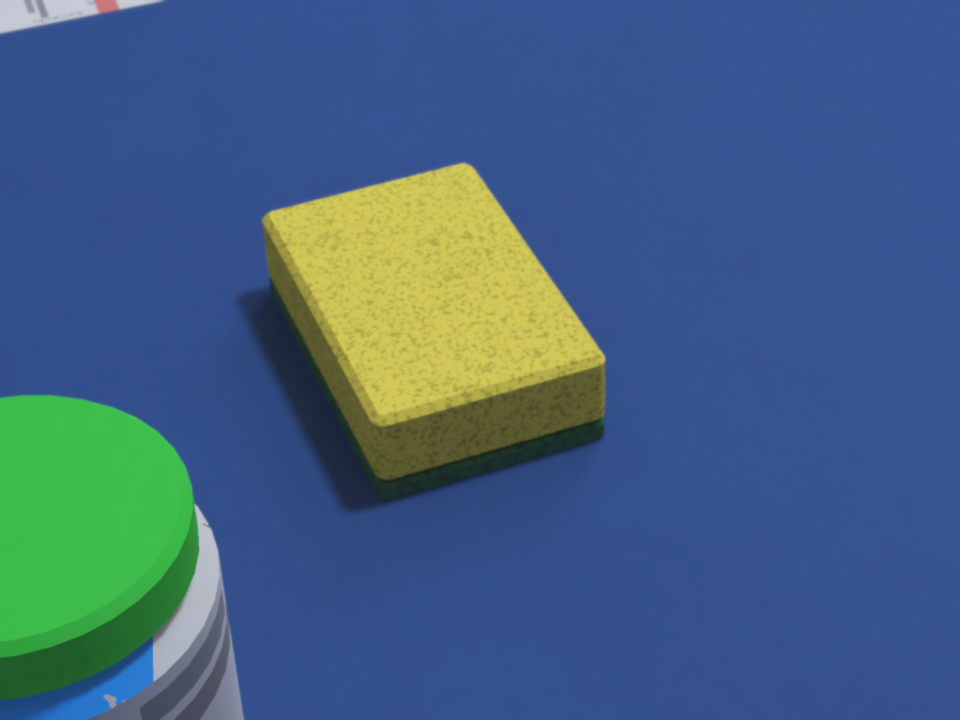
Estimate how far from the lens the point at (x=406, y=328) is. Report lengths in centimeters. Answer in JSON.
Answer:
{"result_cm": 57.6}
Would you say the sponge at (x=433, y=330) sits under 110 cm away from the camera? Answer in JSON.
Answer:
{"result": true}
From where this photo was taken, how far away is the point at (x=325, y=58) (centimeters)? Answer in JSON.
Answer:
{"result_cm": 73.1}
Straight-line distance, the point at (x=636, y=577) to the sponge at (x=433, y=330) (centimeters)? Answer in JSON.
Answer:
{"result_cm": 8.6}
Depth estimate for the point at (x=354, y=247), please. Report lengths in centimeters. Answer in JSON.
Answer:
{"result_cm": 60.3}
